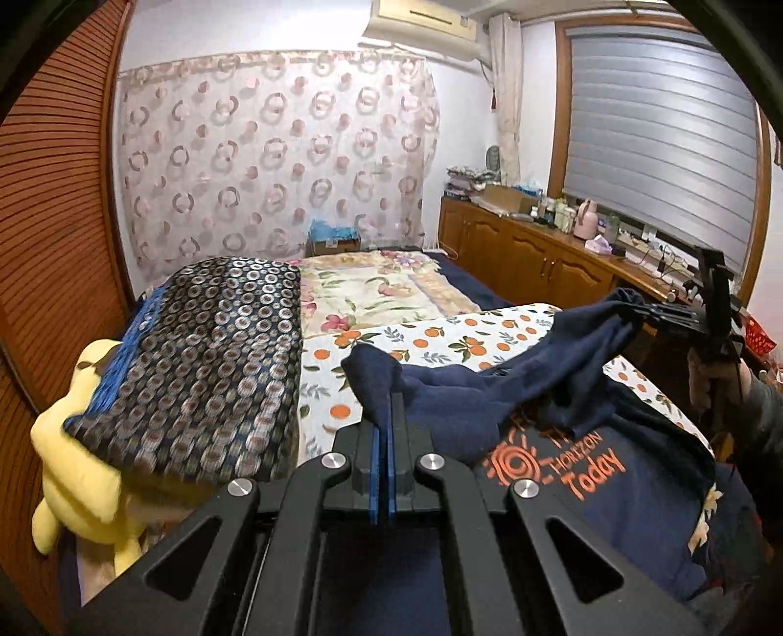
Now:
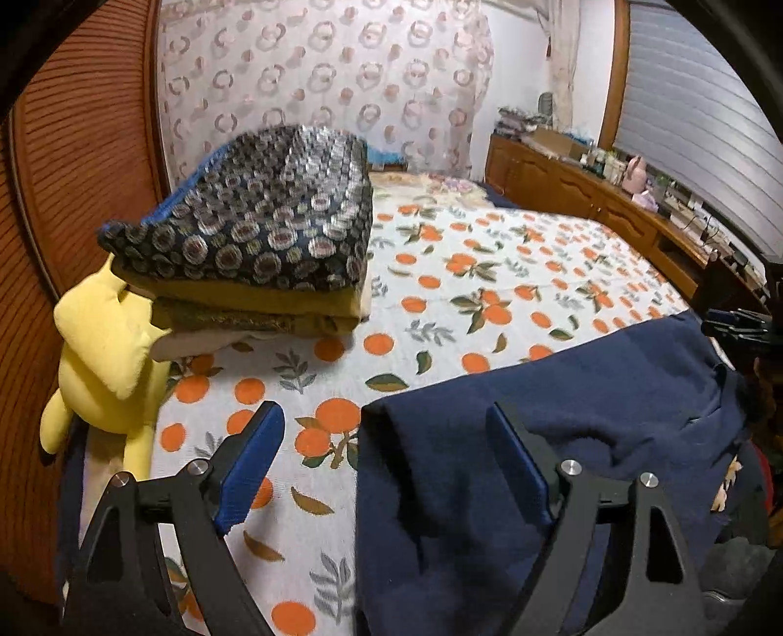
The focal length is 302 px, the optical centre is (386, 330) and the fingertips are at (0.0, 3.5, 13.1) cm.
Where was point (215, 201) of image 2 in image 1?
[155, 376]
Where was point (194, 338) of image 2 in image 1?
[161, 509]
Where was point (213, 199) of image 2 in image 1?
[153, 373]
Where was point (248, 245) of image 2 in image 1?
[187, 463]
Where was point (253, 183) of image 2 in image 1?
[187, 351]
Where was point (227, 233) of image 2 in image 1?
[167, 449]
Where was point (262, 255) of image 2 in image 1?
[199, 474]
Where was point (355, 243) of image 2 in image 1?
[278, 447]
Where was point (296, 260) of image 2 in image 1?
[227, 478]
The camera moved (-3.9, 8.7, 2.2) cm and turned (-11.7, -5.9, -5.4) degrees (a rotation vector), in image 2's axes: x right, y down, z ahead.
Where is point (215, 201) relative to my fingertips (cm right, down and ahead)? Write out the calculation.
Same point in image 1: (155, 376)
Lens distortion: too large to triangulate
Depth by eye ≈ 22.5 cm
Right of the camera ≈ -15.6 cm
Down from the camera ≈ -11.8 cm
Offset = (right, down, depth) − fingertips = (-15.6, -11.8, 22.5) − (0.0, 3.5, 13.1) = (-15.6, -15.3, 9.4) cm
Between the fingers? no
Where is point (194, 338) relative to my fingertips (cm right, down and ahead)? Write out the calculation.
Same point in image 1: (161, 509)
Lens distortion: too large to triangulate
Depth by eye ≈ 18.3 cm
Right of the camera ≈ -13.6 cm
Down from the camera ≈ 0.6 cm
Offset = (right, down, depth) − fingertips = (-13.6, 0.6, 18.3) − (0.0, 3.5, 13.1) = (-13.6, -2.9, 5.2) cm
Between the fingers? no
